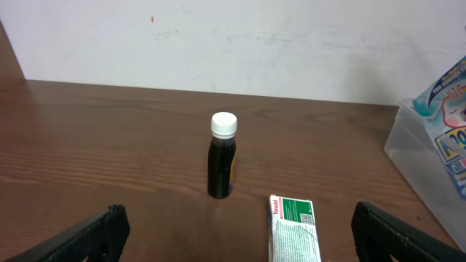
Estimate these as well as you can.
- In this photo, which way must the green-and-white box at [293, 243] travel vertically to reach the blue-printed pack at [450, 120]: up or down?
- Up
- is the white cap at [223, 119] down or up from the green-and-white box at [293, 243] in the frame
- Up
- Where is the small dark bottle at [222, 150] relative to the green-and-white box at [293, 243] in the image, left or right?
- Left
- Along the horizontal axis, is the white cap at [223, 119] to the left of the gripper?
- Yes
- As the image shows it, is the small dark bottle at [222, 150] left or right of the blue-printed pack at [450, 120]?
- Left
